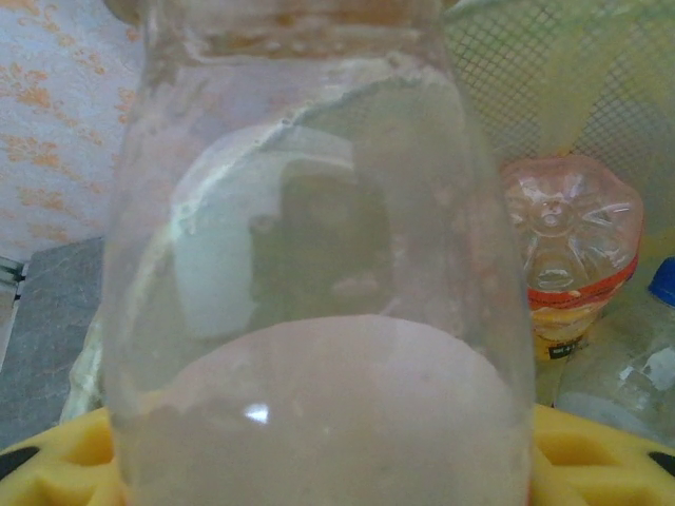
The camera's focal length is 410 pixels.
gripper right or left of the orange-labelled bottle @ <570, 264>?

left

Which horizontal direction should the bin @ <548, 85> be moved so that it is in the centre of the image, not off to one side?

left

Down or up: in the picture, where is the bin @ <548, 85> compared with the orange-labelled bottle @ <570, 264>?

up

